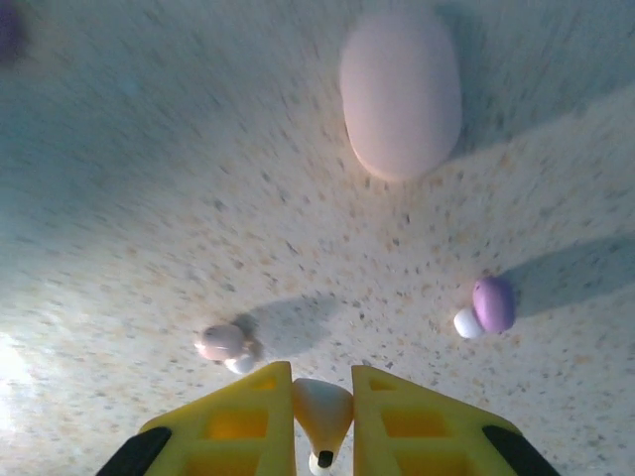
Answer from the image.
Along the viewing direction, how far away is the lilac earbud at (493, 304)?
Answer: 14.4 centimeters
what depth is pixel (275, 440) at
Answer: 6.0 centimeters
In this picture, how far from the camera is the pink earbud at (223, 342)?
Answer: 17.0 centimeters
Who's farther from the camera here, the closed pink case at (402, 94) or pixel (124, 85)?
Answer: Pixel (124, 85)
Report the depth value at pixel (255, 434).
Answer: 7.2 centimeters
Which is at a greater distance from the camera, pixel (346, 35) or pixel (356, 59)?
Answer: Pixel (346, 35)
